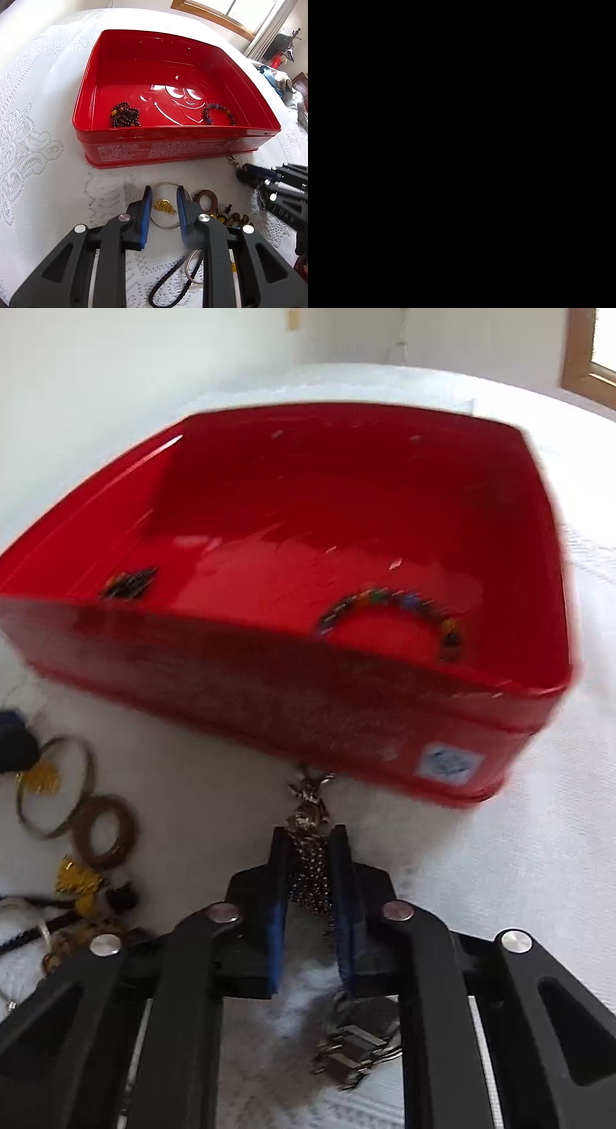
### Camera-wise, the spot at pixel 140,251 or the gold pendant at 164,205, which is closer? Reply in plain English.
The spot at pixel 140,251 and the gold pendant at 164,205 differ in depth, and the closer of them is the spot at pixel 140,251.

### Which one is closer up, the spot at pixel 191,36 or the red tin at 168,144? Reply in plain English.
For the spot at pixel 191,36 versus the red tin at 168,144, closer to the camera is the red tin at 168,144.

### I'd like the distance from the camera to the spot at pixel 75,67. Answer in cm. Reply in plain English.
The spot at pixel 75,67 lies at roughly 21 cm from the camera.

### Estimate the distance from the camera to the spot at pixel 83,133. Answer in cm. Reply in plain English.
From the viewpoint of this photo, the spot at pixel 83,133 is 9 cm away.

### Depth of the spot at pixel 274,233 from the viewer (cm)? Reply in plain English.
By my estimate, the spot at pixel 274,233 is 14 cm from the camera.

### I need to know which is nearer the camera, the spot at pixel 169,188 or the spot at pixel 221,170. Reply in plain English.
Comparing the spot at pixel 169,188 and the spot at pixel 221,170, the smaller distance from the camera belongs to the spot at pixel 169,188.

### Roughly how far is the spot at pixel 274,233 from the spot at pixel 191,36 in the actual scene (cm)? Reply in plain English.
The spot at pixel 191,36 lies at a distance from the spot at pixel 274,233 of about 64 cm.

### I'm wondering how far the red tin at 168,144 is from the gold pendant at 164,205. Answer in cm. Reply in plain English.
The direct distance between the gold pendant at 164,205 and the red tin at 168,144 works out to 6 cm.

